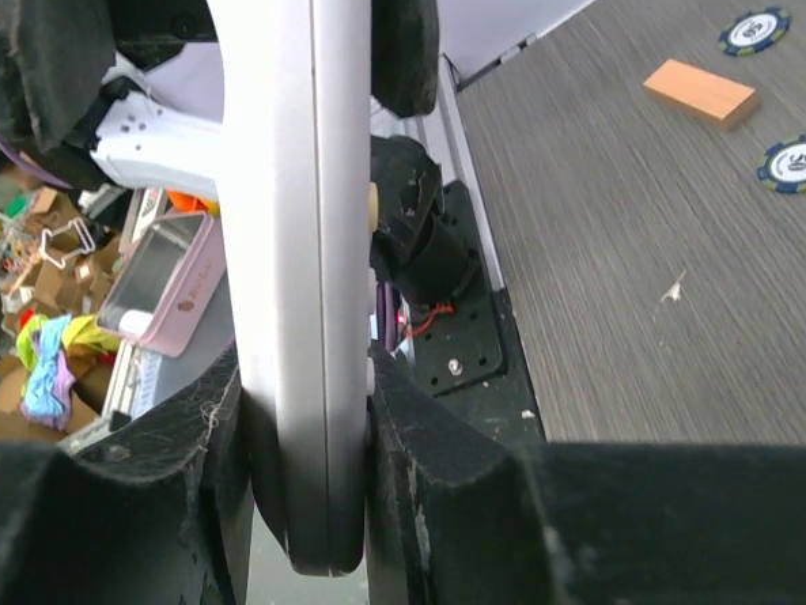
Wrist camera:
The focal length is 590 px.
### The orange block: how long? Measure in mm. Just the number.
74

